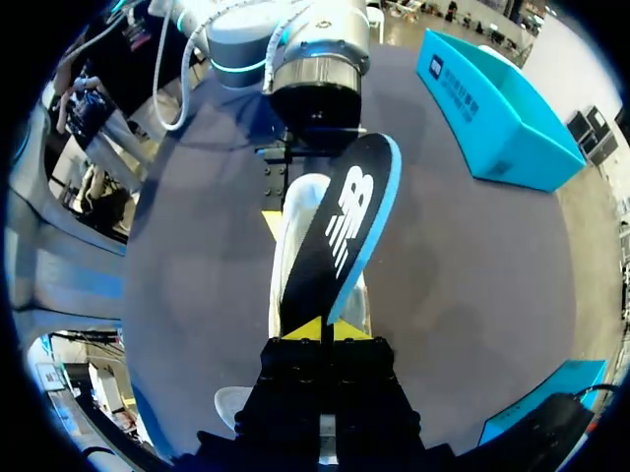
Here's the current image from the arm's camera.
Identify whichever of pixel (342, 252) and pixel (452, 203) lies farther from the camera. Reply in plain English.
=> That would be pixel (452, 203).
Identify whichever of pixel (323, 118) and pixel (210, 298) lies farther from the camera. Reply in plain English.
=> That would be pixel (210, 298).
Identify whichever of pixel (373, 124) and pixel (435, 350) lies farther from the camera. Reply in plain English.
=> That would be pixel (373, 124).
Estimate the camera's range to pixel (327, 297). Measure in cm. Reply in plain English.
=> 10cm or so.
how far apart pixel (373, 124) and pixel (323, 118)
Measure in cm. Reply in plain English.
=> I'd say 21cm.
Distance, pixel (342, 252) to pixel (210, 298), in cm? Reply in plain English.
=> Roughly 22cm.
